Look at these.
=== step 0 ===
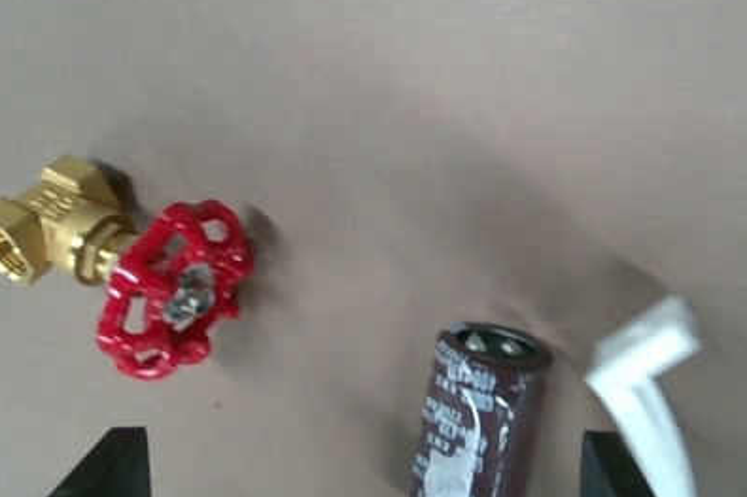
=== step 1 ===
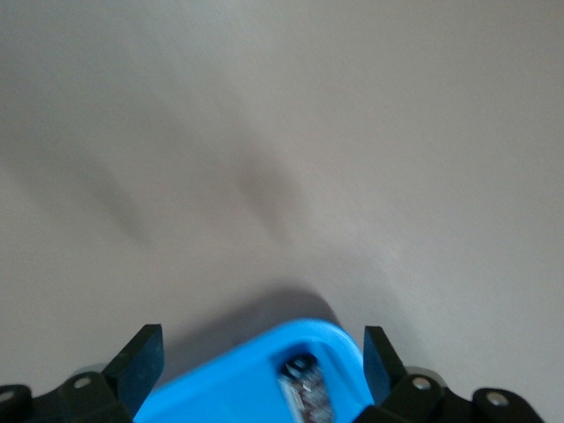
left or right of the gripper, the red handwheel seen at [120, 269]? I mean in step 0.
left
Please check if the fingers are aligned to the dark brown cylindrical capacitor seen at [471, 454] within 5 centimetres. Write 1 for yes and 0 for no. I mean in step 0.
1
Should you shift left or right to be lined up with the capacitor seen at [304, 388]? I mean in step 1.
right
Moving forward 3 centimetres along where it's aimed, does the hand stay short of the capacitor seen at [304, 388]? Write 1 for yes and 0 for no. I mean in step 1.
1
